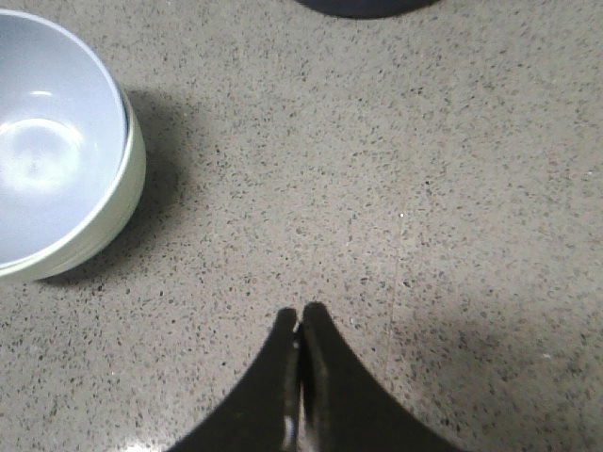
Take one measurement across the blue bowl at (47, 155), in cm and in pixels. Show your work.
True size ≈ 12.0 cm
Edge pixels: (73, 34), (73, 267)
Apparent size = 267 − 34 = 233 px
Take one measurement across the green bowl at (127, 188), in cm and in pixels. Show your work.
True size ≈ 11.9 cm
Edge pixels: (73, 35), (73, 267)
Apparent size = 267 − 35 = 232 px
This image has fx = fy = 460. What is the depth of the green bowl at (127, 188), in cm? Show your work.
Depth = focal length × true size ÷ apparent size = 460 × 11.9 ÷ 232 = 23.6 cm
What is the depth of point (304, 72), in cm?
31.1
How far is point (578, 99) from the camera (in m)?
0.270
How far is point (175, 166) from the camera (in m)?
0.296
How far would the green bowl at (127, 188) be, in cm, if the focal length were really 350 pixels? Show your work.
Depth = focal length × true size ÷ apparent size = 350 × 11.9 ÷ 232 = 18.0 cm
